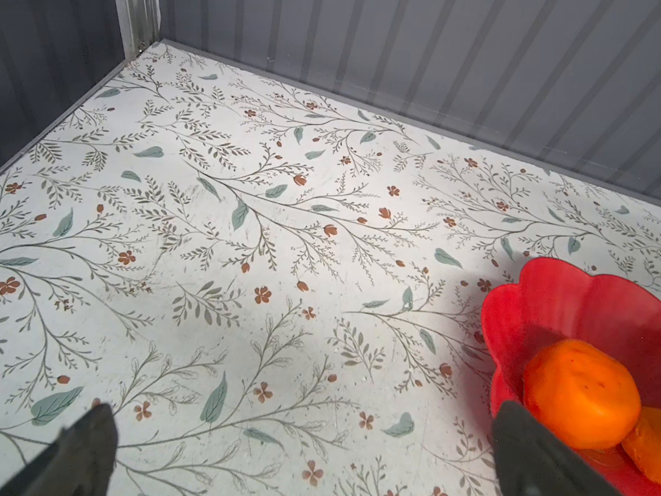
Turned upside down, would this picture show the small orange fruit near (582,398) on the gripper's left? Yes
Which image direction, right or left, takes a centred tool away from the small orange fruit near (582,398)? Left
